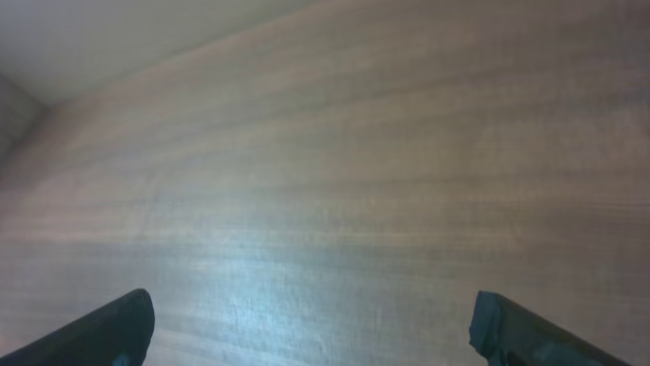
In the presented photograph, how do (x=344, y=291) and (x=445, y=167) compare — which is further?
(x=445, y=167)

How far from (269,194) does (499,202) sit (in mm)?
193

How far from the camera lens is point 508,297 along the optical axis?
0.627 feet

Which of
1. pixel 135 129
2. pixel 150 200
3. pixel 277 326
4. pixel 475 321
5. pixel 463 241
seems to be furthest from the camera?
pixel 135 129

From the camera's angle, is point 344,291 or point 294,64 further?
point 294,64

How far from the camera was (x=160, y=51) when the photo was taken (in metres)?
0.65

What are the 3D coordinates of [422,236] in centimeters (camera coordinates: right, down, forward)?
(6.7, 3.6, 23.2)

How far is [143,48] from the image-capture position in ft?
2.14

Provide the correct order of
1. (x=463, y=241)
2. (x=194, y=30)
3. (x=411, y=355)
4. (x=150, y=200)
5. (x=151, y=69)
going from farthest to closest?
1. (x=151, y=69)
2. (x=194, y=30)
3. (x=150, y=200)
4. (x=463, y=241)
5. (x=411, y=355)

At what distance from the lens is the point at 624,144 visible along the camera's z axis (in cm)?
21.1

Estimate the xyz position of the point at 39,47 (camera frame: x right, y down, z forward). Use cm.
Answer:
(-59.6, -28.2, 68.6)

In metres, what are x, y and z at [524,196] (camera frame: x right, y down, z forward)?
(0.129, 0.009, 0.219)

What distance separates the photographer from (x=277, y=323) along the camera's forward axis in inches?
9.51

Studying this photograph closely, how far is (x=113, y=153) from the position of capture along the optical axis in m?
0.52

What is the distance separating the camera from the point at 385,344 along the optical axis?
204 mm

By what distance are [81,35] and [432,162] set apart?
73.2 cm

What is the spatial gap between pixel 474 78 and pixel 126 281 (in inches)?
15.13

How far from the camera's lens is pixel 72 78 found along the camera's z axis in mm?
751

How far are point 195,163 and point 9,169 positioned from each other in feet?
1.92

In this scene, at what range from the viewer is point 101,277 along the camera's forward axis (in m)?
0.36

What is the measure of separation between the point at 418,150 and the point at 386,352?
0.15 meters
